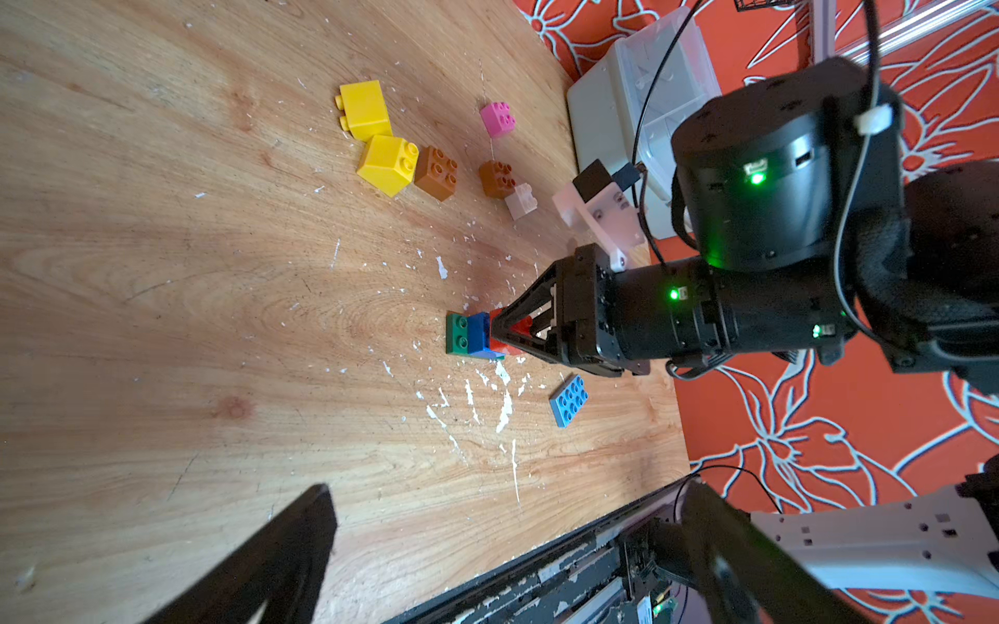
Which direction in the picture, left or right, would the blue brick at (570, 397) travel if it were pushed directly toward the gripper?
left
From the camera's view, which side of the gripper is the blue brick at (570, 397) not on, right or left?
left
